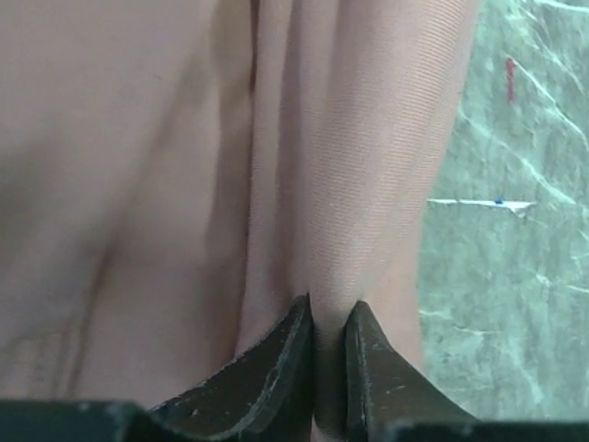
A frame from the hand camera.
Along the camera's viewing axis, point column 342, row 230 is 132 mm out.
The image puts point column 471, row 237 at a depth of 207 mm.
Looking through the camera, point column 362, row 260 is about 133 mm away.
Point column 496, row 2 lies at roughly 201 mm from the camera.
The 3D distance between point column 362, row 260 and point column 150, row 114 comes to 63 mm.
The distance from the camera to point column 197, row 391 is 87 mm.
